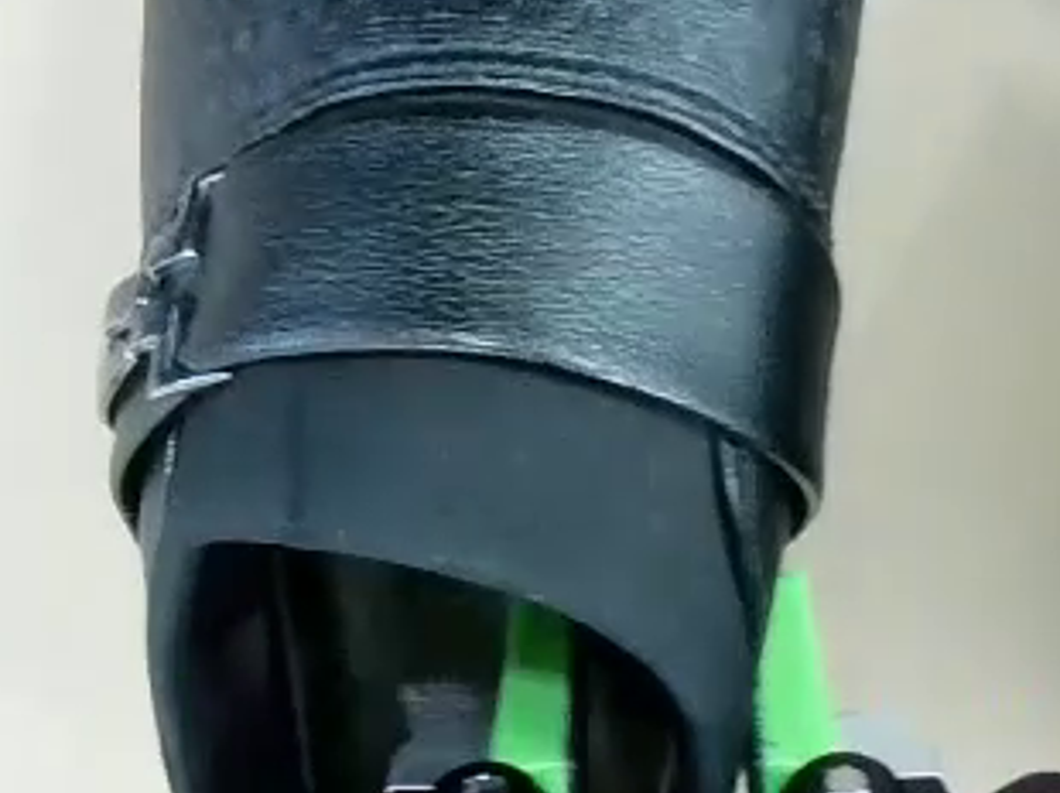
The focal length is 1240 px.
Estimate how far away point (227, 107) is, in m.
0.114
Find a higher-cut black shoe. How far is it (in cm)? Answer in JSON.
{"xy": [473, 329], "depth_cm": 9.9}
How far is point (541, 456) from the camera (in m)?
0.098
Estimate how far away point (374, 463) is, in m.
0.097
